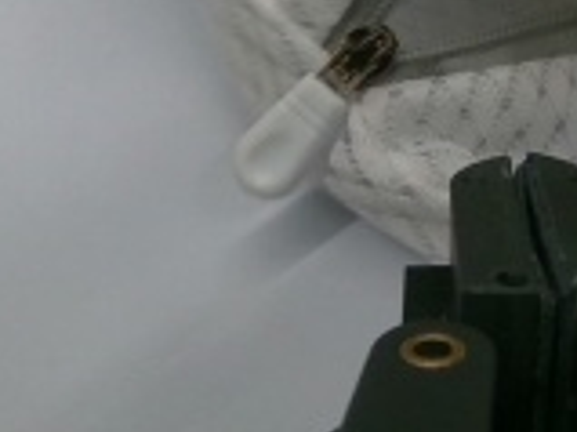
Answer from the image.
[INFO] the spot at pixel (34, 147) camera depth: 5.6 in.
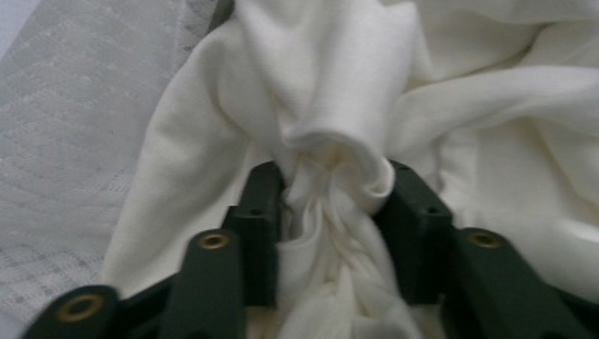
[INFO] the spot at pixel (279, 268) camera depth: 3.1 in.
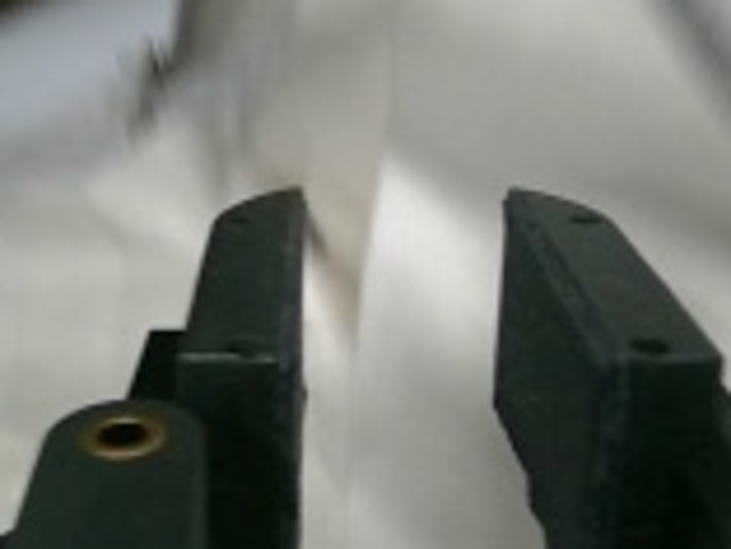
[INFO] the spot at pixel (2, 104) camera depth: 10.8 in.
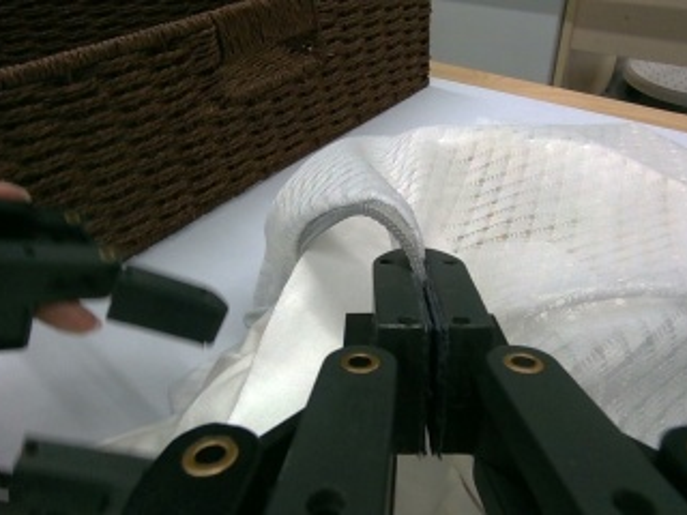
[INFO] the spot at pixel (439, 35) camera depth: 59.9 in.
